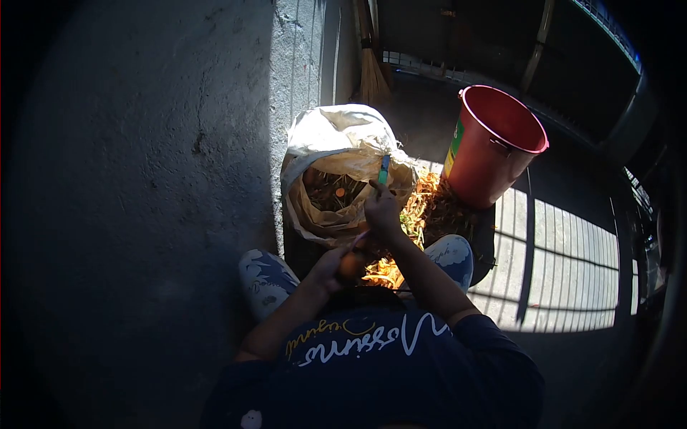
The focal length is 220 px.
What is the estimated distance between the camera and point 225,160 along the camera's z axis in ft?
1.691

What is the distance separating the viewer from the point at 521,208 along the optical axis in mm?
1001

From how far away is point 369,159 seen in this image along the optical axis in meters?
0.609

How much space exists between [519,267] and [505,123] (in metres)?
0.758

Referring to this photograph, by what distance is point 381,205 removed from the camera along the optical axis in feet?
1.318

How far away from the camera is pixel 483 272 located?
2.939 ft

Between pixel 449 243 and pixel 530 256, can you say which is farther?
pixel 530 256

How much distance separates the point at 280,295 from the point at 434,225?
0.818 m

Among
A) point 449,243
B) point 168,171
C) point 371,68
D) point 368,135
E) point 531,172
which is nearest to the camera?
point 168,171

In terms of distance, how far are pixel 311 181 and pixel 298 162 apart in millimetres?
280

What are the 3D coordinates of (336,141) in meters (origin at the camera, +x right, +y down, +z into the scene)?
(-0.013, -0.258, 0.714)

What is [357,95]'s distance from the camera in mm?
1478

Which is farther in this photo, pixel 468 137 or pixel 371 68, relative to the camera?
pixel 371 68

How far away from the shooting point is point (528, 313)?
747 mm

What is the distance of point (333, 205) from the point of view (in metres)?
0.799

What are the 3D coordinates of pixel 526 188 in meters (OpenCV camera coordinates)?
(1.217, -0.193, 1.049)

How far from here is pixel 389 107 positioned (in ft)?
4.891

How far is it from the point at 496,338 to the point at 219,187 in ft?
2.139

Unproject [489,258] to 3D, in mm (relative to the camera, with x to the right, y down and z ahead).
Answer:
(752, 206, 910)

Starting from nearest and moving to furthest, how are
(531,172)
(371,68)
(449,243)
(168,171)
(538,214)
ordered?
(168,171), (449,243), (538,214), (531,172), (371,68)

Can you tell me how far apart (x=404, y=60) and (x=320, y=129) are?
162.8 cm

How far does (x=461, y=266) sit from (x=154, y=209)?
0.702 meters
